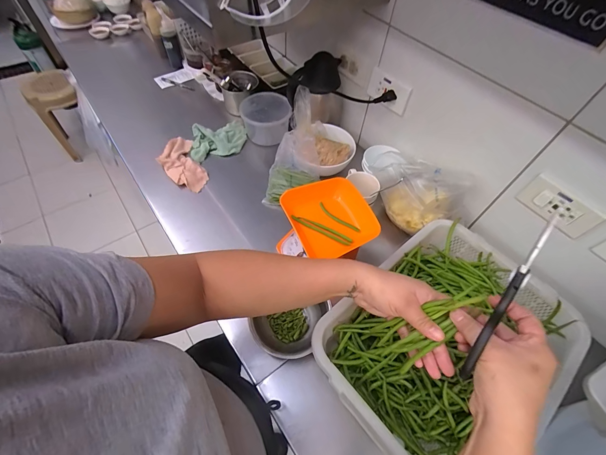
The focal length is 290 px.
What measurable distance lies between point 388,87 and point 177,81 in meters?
0.778

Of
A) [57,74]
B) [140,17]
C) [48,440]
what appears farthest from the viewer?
[57,74]

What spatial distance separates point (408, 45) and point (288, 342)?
687 millimetres

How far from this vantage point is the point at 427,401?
0.448 metres

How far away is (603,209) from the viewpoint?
0.479 metres

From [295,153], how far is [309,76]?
218 millimetres

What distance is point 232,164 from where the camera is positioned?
2.774 ft

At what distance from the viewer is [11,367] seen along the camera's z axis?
0.492ft

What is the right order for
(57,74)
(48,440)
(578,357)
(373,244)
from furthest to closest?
(57,74) → (373,244) → (578,357) → (48,440)

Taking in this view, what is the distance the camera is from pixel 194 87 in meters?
1.059

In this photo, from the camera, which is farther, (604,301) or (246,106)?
(246,106)

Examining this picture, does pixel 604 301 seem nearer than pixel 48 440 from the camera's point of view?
No

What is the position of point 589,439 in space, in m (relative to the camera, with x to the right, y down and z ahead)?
(0.370, 0.274, 0.373)

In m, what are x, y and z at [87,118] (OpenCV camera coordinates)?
(-0.952, -0.483, 1.278)

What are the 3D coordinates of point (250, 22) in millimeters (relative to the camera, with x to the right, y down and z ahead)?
(-79, -311, 440)

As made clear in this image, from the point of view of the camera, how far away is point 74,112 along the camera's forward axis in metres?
1.841

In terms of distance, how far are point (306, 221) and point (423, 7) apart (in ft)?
1.667

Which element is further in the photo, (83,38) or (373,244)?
(83,38)

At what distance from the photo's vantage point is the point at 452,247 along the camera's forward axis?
2.025ft

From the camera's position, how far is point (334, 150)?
2.407 feet

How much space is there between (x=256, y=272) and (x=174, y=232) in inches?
17.85

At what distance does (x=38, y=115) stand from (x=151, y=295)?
2.152 m

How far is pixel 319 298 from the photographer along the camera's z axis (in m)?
0.374
